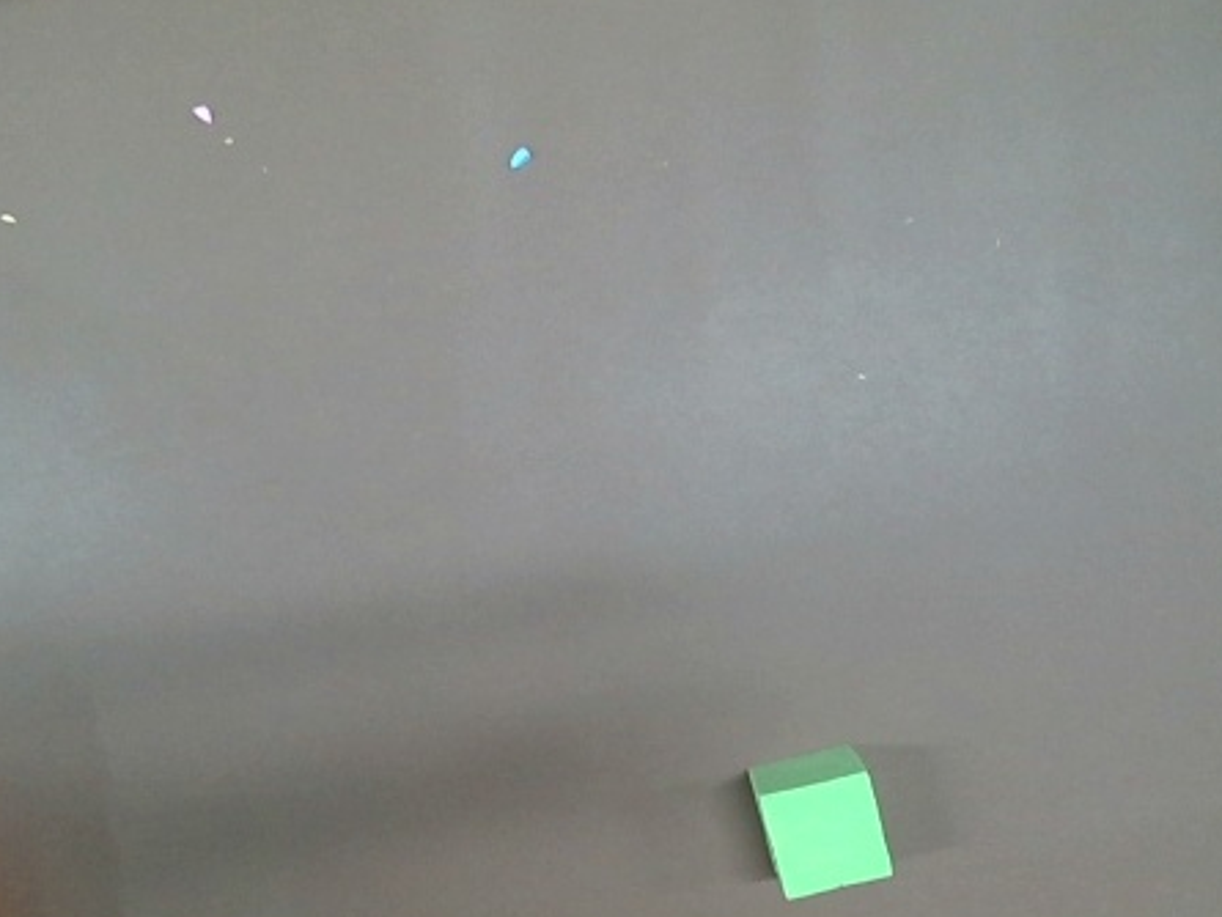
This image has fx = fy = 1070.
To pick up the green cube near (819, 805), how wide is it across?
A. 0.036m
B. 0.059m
B.
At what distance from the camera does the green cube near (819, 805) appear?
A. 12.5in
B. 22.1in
B.
